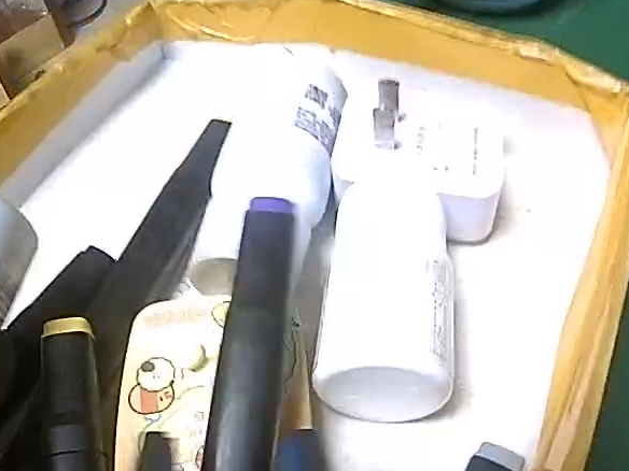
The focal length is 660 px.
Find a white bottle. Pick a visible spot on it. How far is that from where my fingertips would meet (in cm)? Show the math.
Where the fingertips would meet: at (224, 468), depth ≈ 12.9 cm
White bottle: at (385, 342), depth ≈ 13.7 cm
Forward = object depth - fingertip depth = 13.7 - 12.9 = 0.8 cm
Right of the fingertips ≈ 3.4 cm
Down from the fingertips ≈ -2.5 cm
Straight-line distance = √(forward² + right² + down²) = √(0.8² + 3.4² + (-2.5)²) = 4.3 cm
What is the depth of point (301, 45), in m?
0.210
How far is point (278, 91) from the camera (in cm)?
19.1
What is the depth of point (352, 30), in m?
0.197
